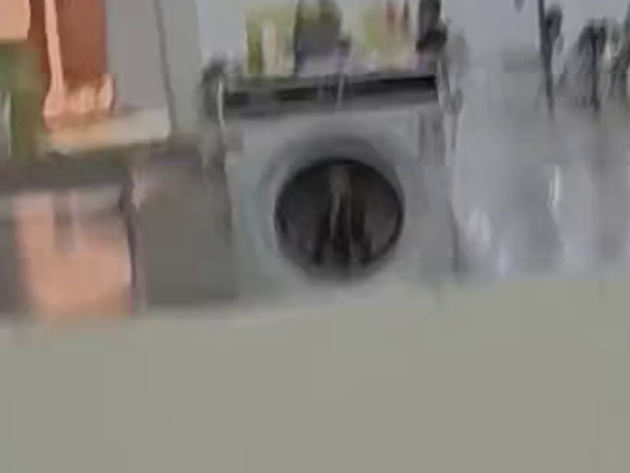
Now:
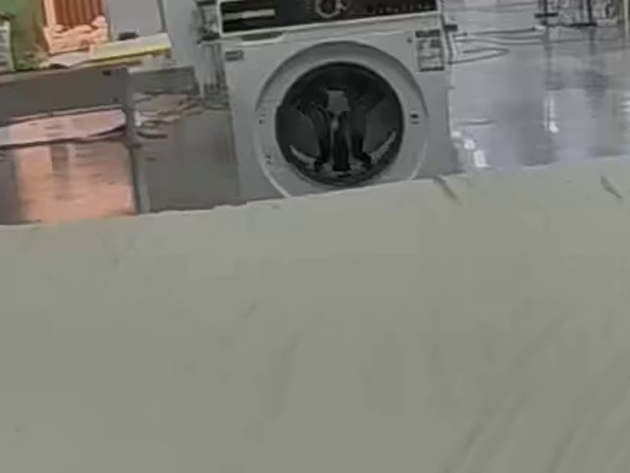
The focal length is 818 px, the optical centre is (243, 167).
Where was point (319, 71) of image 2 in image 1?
[320, 160]
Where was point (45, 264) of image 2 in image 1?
[40, 364]
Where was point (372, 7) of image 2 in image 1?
[376, 92]
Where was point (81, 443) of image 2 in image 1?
out of view
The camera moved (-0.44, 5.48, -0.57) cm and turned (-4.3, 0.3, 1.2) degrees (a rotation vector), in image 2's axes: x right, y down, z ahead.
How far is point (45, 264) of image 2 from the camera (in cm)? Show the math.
Match in image 1: (40, 364)
Lens distortion: too large to triangulate
Estimated depth ≈ 100.2 cm
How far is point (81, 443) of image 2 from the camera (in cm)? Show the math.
Match in image 1: out of view, so can't triangulate
Estimated depth ≈ 57.1 cm
